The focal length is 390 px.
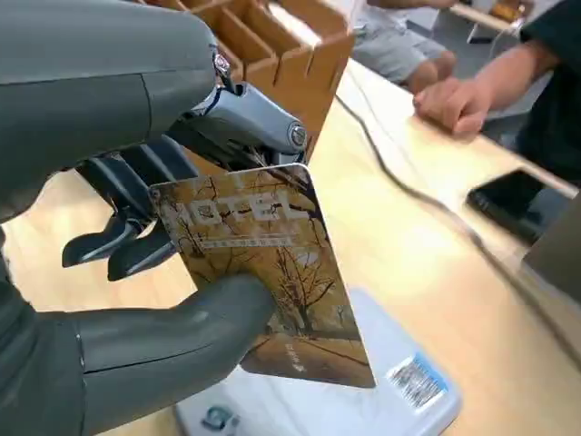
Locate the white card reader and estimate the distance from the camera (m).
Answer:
(357,400), 0.196 m

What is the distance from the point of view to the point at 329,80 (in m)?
0.275

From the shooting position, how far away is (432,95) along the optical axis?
523 mm

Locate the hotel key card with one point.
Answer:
(266, 272)

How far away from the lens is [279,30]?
281mm

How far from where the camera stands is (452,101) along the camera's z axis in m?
0.498

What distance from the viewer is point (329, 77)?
0.272m

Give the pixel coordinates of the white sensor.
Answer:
(394, 400)

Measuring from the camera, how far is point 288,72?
0.243m

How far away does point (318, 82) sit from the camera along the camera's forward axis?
27.0 cm

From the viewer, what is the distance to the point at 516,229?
364mm
